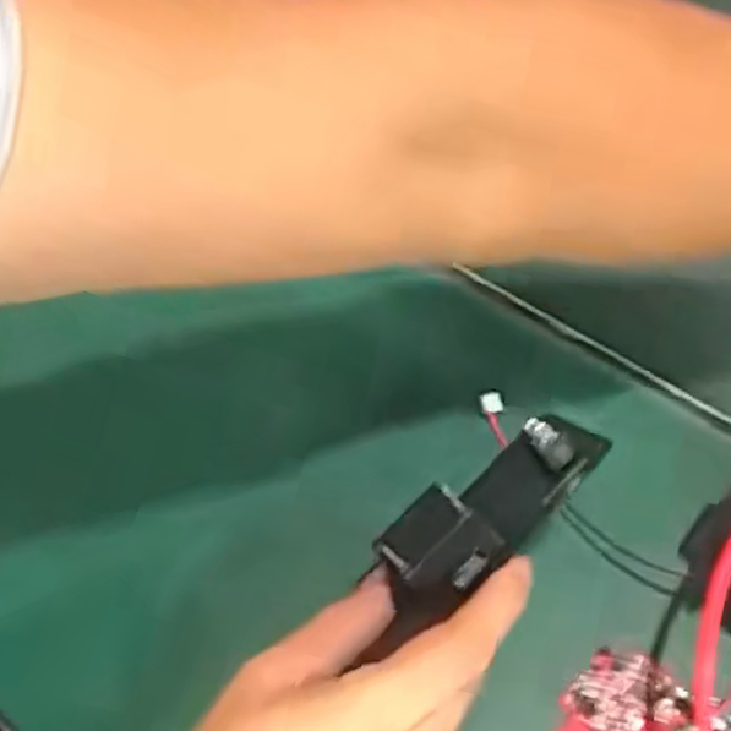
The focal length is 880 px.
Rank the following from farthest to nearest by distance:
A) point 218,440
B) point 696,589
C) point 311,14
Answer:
point 218,440 > point 696,589 > point 311,14

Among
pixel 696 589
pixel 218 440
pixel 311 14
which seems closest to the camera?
pixel 311 14

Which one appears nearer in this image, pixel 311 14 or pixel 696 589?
pixel 311 14

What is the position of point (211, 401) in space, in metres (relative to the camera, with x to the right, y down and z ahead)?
(-0.074, 0.019, 0.446)

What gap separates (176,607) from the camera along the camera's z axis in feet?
1.185

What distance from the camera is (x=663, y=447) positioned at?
1.255ft

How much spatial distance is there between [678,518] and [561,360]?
0.092 metres

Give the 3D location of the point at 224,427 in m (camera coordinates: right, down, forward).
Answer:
(-0.068, 0.033, 0.448)

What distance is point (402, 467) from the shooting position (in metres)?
0.386

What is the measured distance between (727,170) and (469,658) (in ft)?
0.572

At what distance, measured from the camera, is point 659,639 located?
330 millimetres

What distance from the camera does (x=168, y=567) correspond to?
369 mm

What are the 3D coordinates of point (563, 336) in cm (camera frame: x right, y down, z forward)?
(9.6, -1.3, 42.0)

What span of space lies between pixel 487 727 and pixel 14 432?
0.927 ft

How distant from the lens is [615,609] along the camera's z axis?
337mm

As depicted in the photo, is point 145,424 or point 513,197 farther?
point 145,424

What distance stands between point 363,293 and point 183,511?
135 mm

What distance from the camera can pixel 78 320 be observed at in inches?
17.87

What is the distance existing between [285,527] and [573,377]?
14.8 cm

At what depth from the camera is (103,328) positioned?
453 mm

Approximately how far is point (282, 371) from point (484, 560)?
167 millimetres

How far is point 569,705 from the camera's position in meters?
0.314
